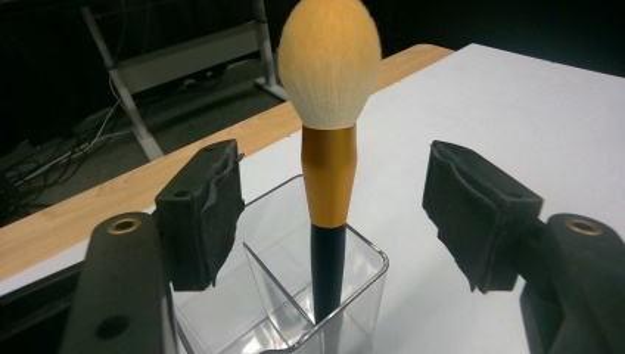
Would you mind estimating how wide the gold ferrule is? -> ~0.8 inches
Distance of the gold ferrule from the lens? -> ~5.0 inches
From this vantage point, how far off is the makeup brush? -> ~4.3 inches
